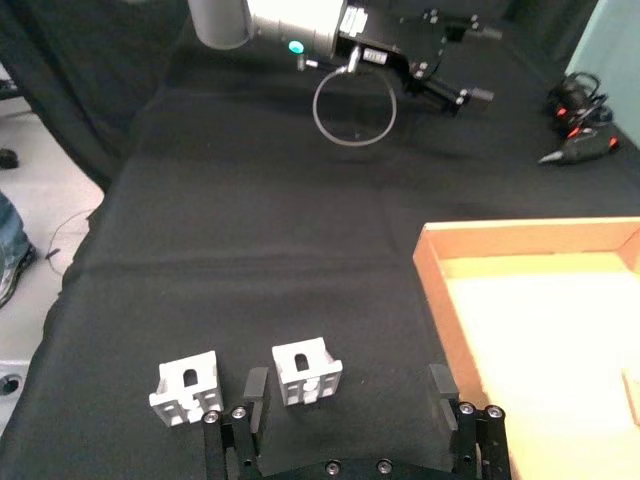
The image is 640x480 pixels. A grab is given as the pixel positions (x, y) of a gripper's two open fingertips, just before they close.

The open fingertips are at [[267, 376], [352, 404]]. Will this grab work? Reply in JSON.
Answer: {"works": false, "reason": "blocked"}

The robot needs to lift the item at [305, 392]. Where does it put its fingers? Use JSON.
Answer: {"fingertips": [[304, 367], [319, 415]]}

